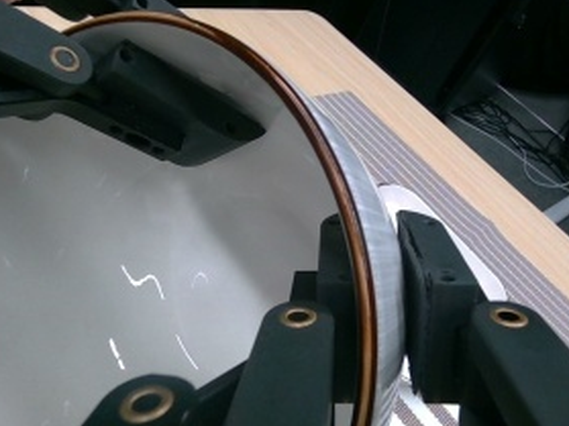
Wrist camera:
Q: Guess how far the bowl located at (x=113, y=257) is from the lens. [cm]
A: 15 centimeters
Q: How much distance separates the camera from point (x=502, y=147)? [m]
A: 1.96 meters
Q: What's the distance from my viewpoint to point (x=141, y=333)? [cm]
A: 15 centimeters
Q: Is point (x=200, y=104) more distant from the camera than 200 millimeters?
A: No
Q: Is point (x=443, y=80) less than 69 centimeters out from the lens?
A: No
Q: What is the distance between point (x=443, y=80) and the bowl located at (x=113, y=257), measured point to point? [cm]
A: 171 centimeters
